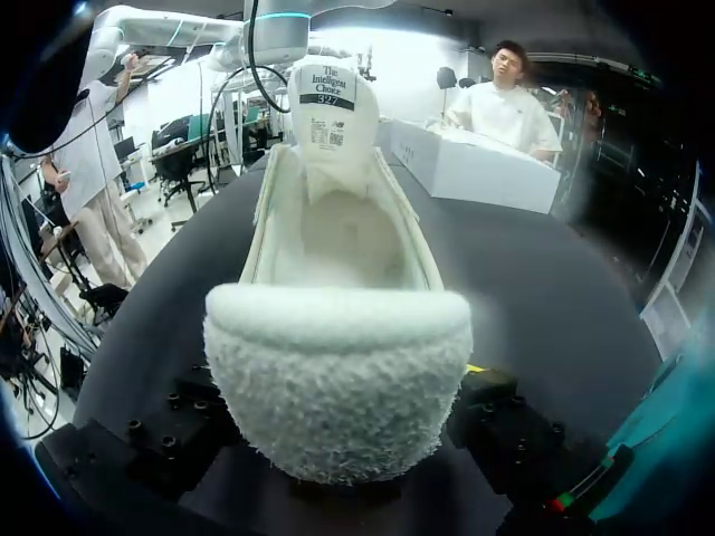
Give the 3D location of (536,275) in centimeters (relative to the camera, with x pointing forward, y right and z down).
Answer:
(21.0, 21.7, 0.5)

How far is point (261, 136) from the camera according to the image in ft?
9.72

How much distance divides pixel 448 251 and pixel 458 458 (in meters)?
0.20

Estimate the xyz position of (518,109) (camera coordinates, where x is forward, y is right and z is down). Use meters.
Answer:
(0.774, 0.890, -0.846)

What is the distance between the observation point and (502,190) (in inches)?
13.23

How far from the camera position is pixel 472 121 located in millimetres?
989

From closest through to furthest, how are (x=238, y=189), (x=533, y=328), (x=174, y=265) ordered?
(x=533, y=328), (x=174, y=265), (x=238, y=189)

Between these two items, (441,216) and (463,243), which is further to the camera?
(441,216)

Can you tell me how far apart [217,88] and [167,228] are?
4.792 ft

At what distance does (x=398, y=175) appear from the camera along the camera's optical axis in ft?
1.43

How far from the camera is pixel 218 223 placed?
29.1cm

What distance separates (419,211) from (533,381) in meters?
0.26

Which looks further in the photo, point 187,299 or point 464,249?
point 464,249

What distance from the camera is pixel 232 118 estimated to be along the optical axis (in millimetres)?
1525

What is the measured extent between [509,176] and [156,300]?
0.53m

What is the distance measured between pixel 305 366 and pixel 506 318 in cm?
19.3

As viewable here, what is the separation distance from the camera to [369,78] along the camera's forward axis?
118.2 cm

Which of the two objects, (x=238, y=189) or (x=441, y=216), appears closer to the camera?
(x=441, y=216)

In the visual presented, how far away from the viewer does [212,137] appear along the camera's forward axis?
1.83m

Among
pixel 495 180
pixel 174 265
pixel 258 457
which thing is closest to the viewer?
pixel 258 457

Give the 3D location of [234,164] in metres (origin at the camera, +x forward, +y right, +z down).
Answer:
(1.680, -0.975, -0.898)

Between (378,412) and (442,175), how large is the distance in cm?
36.7

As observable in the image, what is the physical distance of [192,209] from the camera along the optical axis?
1.73 meters
